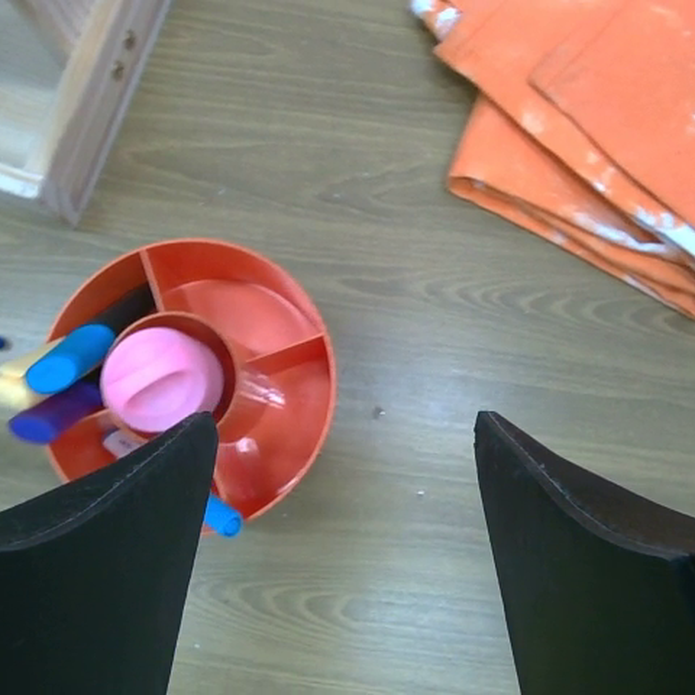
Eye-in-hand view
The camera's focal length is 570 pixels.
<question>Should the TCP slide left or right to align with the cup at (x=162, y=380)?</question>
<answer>left</answer>
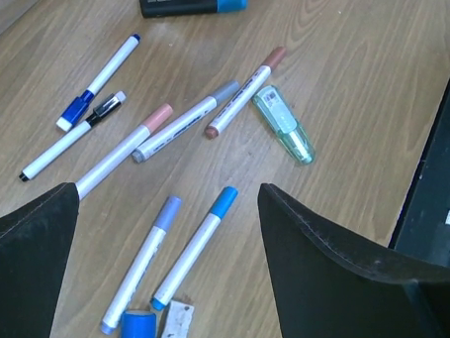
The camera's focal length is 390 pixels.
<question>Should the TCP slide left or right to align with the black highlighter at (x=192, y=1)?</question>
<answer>right</answer>
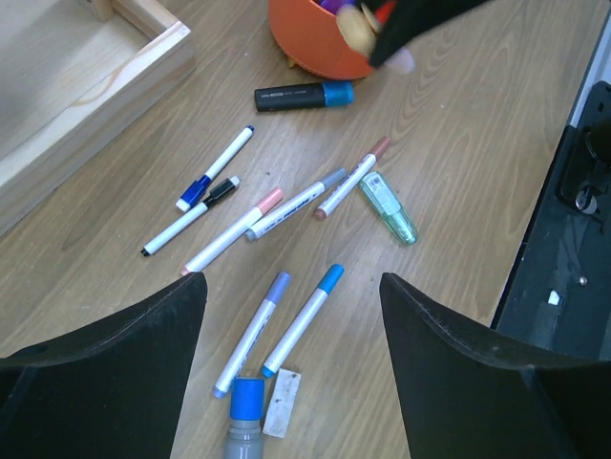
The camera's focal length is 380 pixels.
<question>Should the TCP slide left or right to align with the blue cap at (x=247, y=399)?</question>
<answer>left</answer>
